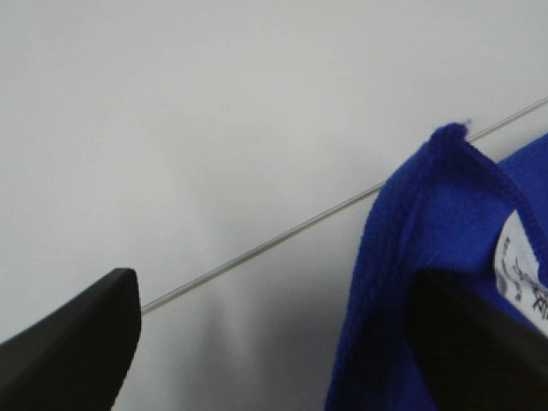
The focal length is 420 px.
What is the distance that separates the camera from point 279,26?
314mm

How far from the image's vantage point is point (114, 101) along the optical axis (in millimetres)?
296

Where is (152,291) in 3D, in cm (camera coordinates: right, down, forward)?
(-6.2, 4.4, 22.0)

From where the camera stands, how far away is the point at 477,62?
0.28 metres

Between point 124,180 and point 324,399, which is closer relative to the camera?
point 324,399

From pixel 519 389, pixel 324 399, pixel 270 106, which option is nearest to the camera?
pixel 519 389

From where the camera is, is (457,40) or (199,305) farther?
(457,40)

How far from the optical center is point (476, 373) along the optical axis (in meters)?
0.09

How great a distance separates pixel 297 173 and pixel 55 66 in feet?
0.70

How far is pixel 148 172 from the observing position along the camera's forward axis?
0.857ft

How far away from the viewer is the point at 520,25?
0.942 feet

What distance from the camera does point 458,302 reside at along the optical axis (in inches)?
3.77

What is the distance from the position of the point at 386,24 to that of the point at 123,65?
0.20m

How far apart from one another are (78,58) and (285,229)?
220 millimetres

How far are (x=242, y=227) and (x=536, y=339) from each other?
0.540ft

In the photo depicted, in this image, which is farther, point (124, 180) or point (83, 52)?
point (83, 52)

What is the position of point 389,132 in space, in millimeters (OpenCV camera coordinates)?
(69, -44, 254)

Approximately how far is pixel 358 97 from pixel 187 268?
0.15m

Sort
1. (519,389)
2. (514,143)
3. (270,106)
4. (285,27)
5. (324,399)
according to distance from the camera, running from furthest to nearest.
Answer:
(285,27) > (270,106) > (514,143) > (324,399) > (519,389)

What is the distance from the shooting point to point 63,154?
0.909 ft

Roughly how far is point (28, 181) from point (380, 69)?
0.24 meters

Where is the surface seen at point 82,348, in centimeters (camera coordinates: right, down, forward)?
(-3.9, 2.9, 8.8)

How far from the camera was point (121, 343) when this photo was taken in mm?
108
